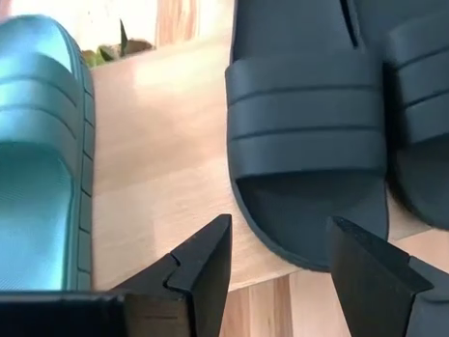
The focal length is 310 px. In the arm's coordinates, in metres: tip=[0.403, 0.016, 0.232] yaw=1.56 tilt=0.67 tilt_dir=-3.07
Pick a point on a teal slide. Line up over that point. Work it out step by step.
Teal slide: pixel (19, 88)
Going straight down, the gripper lands at: (284, 250)
Error right in the picture ≈ -0.153 m
Error up in the picture ≈ 0.091 m
Picture right, in the arm's axes = (cos(yaw), sin(yaw)) = (cos(1.56), sin(1.56)) = (0.011, 1.000)
Picture up, in the arm's axes = (-sin(yaw), cos(yaw)) = (-1.000, 0.011)
Move = error right × picture right + error up × picture up = -0.153 × (0.011, 1.000) + 0.091 × (-1.000, 0.011) = (-0.093, -0.152) m
Target = tip + move = (0.403, 0.016) + (-0.093, -0.152) = (0.310, -0.136) m
Distance to move = √((-0.093)² + (-0.152)²) = 0.178 m
Lined up before moving (within 0.02 m)? 0.178 ≥ 0.02, so no
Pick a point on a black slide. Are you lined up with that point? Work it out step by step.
Black slide: pixel (307, 138)
Going straight down, the gripper lands at: (284, 250)
Error right in the picture ≈ 0.014 m
Error up in the picture ≈ 0.056 m
Picture right, in the arm's axes = (cos(yaw), sin(yaw)) = (cos(1.56), sin(1.56)) = (0.011, 1.000)
Picture up, in the arm's axes = (-sin(yaw), cos(yaw)) = (-1.000, 0.011)
Move = error right × picture right + error up × picture up = 0.014 × (0.011, 1.000) + 0.056 × (-1.000, 0.011) = (-0.056, 0.015) m
Target = tip + move = (0.403, 0.016) + (-0.056, 0.015) = (0.347, 0.031) m
Distance to move = √((-0.056)² + 0.015²) = 0.058 m
Lined up (within 0.02 m)? 0.058 ≥ 0.02, so no
